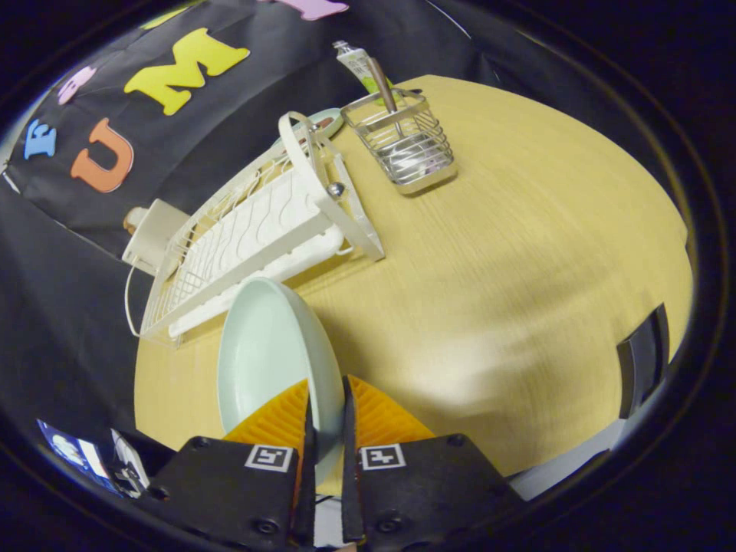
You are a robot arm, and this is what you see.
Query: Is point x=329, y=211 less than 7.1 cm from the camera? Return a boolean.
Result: false
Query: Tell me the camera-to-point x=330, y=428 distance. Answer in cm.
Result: 8.7
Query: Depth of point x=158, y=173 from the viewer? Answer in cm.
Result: 54.4
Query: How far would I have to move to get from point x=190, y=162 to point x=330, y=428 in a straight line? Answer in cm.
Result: 89.9
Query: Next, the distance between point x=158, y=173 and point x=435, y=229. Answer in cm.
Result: 91.6
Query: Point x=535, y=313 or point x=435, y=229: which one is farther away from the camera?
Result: point x=435, y=229
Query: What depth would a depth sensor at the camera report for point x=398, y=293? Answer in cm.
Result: 19.0
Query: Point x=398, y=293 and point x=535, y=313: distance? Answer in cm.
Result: 10.6
